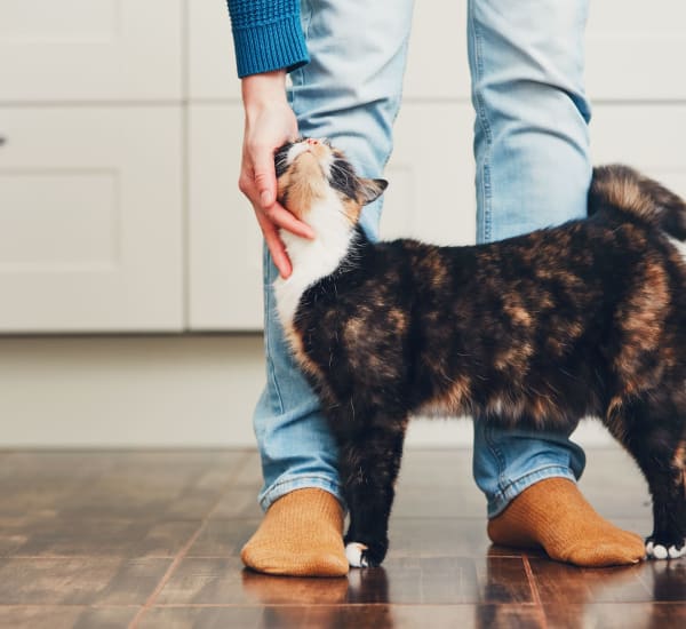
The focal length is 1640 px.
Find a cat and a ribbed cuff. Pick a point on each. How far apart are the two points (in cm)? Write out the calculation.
Cat: pixel (489, 331), depth ~ 201.4 cm
Ribbed cuff: pixel (270, 47), depth ~ 203.1 cm
Gap in the image plane ~ 44.3 cm
Depth gap = 203.1 - 201.4 = 1.7 cm
Distance = sqrt(gap in the image plane**2 + depth gap**2) = sqrt(44.3**2 + 1.7**2) = 44.3 cm
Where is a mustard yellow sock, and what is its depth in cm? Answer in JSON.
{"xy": [564, 527], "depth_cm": 204.0}
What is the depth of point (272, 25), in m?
2.035
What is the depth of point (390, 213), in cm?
303.4
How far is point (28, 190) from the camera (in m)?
3.044
